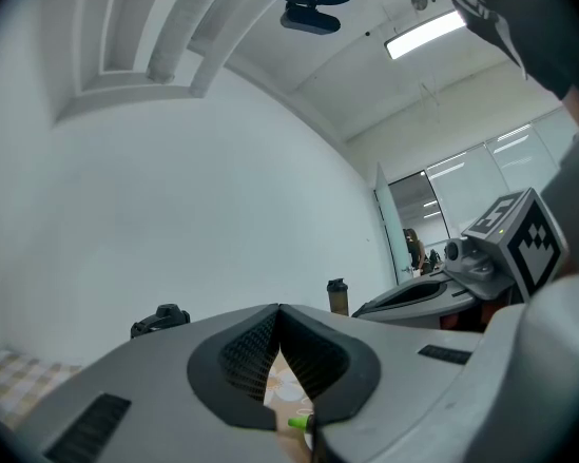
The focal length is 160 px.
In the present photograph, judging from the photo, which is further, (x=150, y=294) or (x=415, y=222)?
(x=415, y=222)

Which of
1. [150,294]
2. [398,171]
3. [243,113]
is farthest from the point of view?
[398,171]

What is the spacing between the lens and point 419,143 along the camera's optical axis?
6.824 feet

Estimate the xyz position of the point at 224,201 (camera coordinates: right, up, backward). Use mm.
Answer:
(-255, 114, -583)

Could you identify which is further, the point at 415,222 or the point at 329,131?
the point at 415,222

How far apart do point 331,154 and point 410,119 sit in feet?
6.648

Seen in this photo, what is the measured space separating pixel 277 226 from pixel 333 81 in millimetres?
2341

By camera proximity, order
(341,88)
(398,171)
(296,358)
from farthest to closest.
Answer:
(398,171) → (341,88) → (296,358)

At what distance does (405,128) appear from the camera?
7.014 feet

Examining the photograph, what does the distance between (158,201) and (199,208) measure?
0.139 m

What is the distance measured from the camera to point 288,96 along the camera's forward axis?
1.706 meters

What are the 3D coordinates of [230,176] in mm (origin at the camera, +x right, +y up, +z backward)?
(-253, 234, -631)

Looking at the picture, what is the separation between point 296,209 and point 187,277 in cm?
65.5

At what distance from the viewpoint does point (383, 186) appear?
2248 mm

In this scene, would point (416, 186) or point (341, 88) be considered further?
point (416, 186)

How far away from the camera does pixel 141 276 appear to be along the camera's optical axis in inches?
13.10

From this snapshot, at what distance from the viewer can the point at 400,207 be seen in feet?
9.507

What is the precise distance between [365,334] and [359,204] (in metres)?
1.990

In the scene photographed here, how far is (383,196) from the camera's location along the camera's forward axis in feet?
7.615

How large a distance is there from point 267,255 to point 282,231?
157 millimetres

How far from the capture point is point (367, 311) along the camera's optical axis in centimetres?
13.0

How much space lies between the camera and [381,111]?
210.8cm

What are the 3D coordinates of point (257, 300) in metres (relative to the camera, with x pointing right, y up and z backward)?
(-0.119, -0.264, -0.581)
